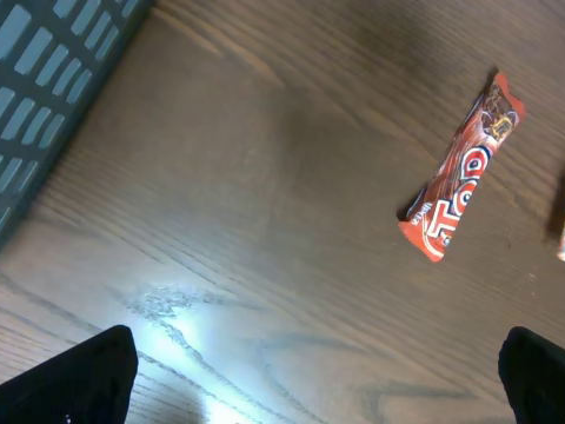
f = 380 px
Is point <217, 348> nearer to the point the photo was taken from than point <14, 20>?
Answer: No
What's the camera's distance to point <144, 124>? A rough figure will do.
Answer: Roughly 0.33 m.
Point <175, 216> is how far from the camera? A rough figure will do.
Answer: The camera is 0.33 m from point <175, 216>.
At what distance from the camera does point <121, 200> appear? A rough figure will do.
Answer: Depth: 0.33 m.
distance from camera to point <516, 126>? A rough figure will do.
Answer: It's 0.35 m away.
